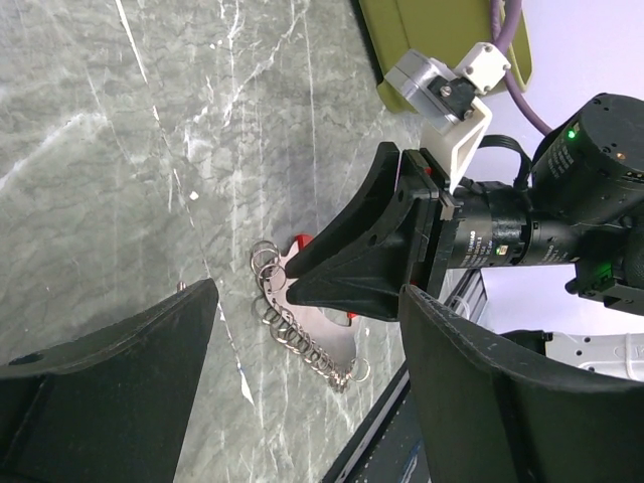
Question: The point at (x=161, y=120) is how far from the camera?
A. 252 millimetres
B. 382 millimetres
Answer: A

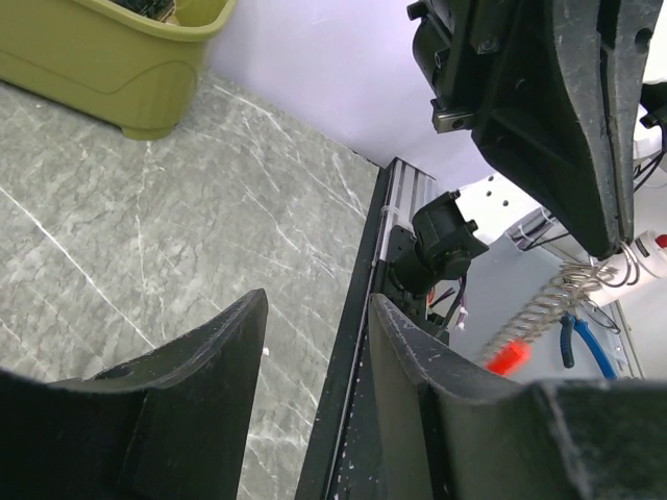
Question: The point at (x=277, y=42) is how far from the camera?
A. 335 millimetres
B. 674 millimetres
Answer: B

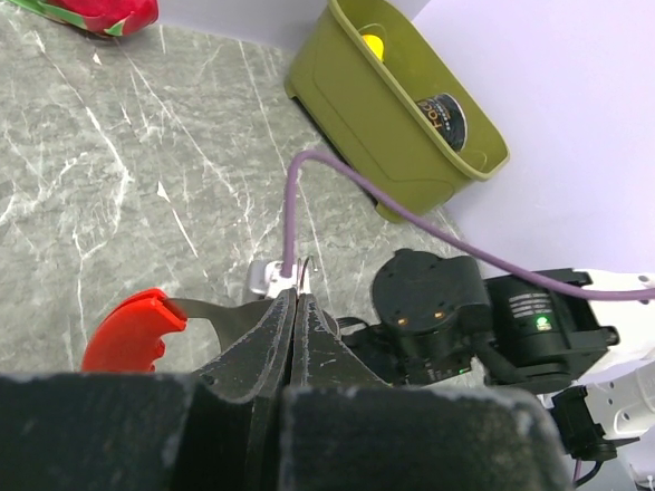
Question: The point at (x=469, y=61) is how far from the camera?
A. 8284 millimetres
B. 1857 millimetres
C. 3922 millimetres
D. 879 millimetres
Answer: D

